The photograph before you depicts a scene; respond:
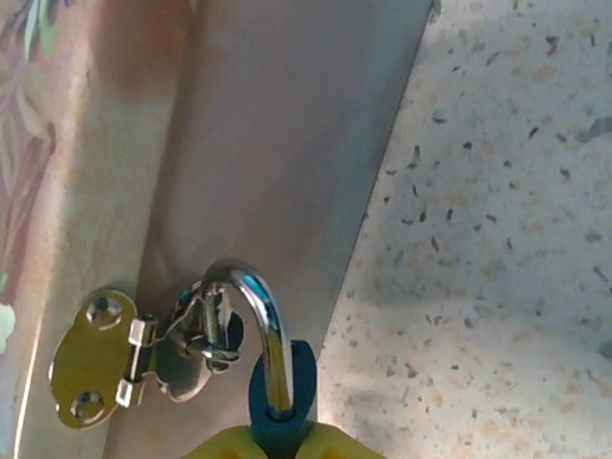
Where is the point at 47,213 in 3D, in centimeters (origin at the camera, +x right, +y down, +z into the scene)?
(-3.5, -0.2, 7.1)

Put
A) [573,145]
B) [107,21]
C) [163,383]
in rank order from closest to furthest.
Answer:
[107,21] → [163,383] → [573,145]

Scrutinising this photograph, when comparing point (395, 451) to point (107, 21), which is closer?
point (107, 21)

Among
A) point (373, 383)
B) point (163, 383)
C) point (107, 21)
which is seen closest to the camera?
point (107, 21)

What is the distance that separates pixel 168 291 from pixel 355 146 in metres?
0.058

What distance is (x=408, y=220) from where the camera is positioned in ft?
0.440

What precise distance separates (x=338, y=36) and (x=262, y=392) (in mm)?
69

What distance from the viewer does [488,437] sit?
0.398 ft

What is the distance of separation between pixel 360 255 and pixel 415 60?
49 mm

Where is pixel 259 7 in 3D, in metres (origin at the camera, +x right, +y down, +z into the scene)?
(-0.008, -0.036, 0.089)

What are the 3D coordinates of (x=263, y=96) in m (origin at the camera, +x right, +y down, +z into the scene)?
(-0.008, -0.023, 0.097)

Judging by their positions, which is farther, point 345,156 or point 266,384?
point 345,156

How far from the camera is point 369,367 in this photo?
0.139 meters

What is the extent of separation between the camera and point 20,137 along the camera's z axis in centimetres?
7.5

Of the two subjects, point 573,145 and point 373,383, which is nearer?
point 573,145

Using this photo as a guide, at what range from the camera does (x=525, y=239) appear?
0.119m

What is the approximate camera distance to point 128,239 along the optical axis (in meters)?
0.079

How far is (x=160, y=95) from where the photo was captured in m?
0.076

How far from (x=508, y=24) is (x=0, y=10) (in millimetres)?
100

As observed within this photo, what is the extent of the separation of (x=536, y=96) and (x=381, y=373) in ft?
0.239

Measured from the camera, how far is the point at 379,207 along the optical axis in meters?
0.139

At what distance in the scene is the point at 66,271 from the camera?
7.3cm
